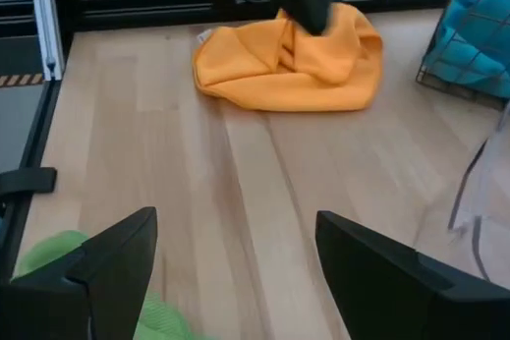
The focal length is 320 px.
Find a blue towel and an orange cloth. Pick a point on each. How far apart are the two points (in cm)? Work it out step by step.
Blue towel: at (481, 34), depth ≈ 31.2 cm
Orange cloth: at (271, 68), depth ≈ 35.6 cm
Gap across the image ≈ 20.0 cm
Depth gap = 35.6 - 31.2 = 4.4 cm
Straight-line distance = sqrt(gap across the image^2 + depth gap^2) = sqrt(20.0^2 + 4.4^2) = 20.5 cm
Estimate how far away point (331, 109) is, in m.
0.341
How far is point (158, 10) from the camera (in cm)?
45.3
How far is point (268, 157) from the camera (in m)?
0.306
